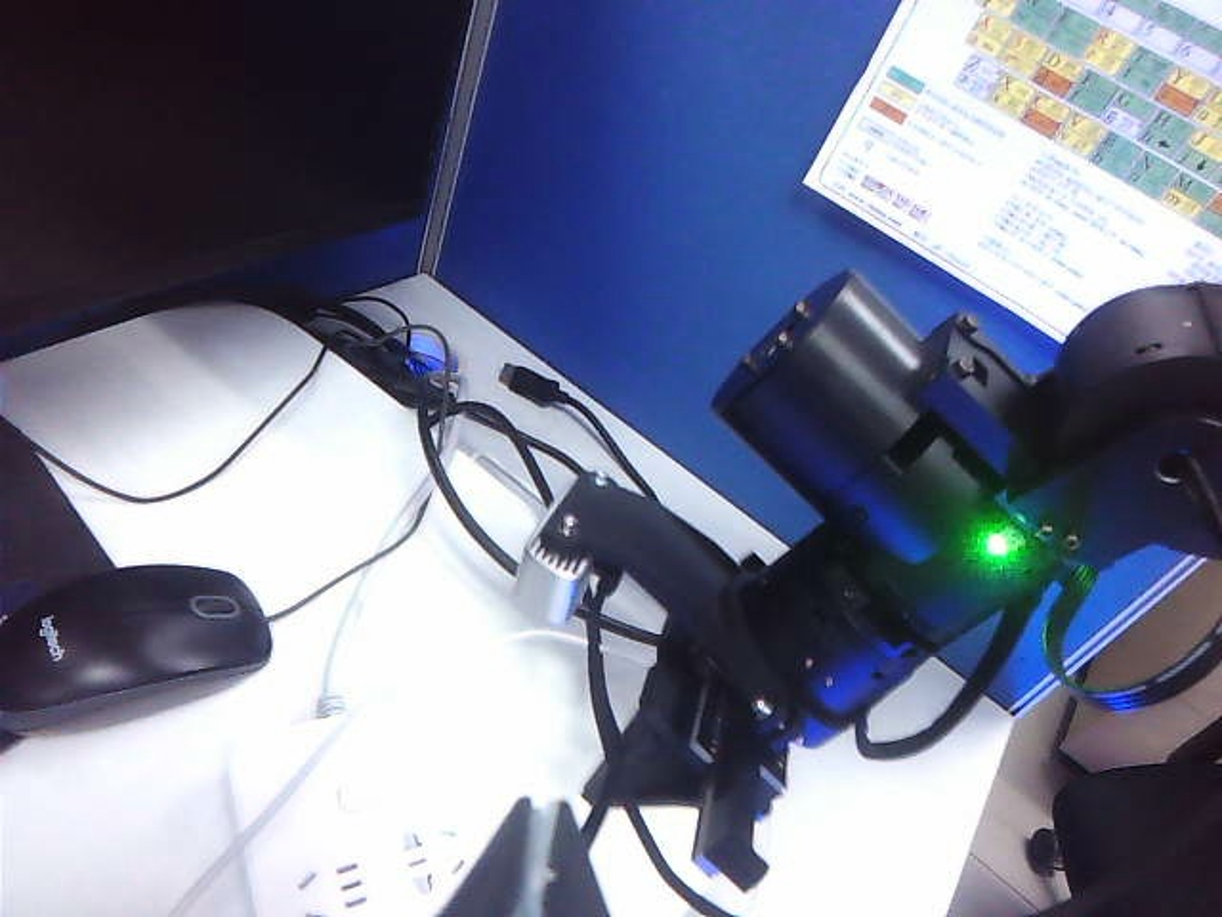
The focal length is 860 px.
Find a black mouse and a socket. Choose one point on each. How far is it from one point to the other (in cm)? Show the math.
Black mouse: at (115, 640), depth ≈ 34.0 cm
Socket: at (365, 862), depth ≈ 32.9 cm
Difference across the image ≈ 13.0 cm
Depth difference = 34.0 − 32.9 = 1.1 cm
Total distance = √(difference across the image² + depth difference²) = √(13.0² + 1.1²) = 13.0 cm
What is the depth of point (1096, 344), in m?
0.241
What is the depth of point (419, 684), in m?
0.415
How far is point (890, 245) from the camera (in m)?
0.511
